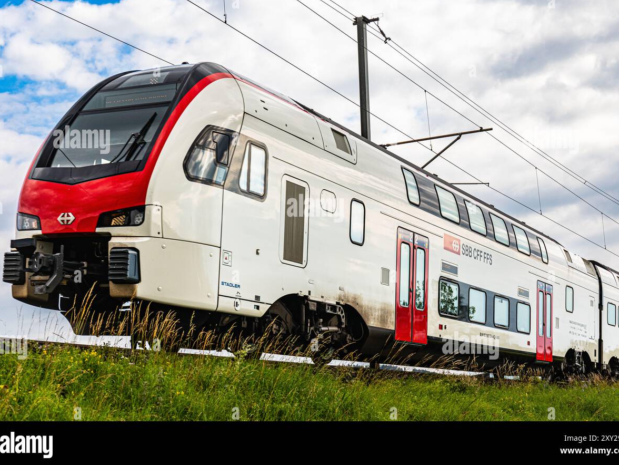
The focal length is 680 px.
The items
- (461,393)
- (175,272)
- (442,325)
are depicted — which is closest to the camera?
(175,272)

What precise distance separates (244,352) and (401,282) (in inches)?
188

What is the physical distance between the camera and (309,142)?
31.9ft

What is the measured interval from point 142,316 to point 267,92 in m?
3.74

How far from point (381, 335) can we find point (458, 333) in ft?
10.6

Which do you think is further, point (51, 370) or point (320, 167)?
point (320, 167)

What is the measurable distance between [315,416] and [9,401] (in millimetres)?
2784

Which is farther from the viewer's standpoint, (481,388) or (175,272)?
(481,388)

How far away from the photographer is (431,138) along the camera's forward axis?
1659 cm

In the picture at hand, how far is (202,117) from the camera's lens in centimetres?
815

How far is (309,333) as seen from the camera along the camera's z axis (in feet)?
30.6

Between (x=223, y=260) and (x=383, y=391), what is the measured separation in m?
2.57

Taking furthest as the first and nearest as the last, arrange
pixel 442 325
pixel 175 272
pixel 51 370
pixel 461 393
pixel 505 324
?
pixel 505 324 > pixel 442 325 > pixel 461 393 > pixel 175 272 > pixel 51 370

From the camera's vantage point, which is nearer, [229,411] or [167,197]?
[229,411]

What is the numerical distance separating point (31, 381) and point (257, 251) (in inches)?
130

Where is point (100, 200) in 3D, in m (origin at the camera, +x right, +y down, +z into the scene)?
(-2.37, -0.36, 7.71)

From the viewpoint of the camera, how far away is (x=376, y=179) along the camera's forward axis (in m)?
11.3

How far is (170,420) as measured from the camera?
18.6 ft

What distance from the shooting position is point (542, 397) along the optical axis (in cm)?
1132

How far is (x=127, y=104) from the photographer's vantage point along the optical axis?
28.4ft

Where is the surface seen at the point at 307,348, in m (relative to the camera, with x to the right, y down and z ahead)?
(-0.03, 1.59, 9.24)

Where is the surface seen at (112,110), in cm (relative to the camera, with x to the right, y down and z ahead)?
(-252, -156, 870)

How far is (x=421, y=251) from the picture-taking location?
1233 cm
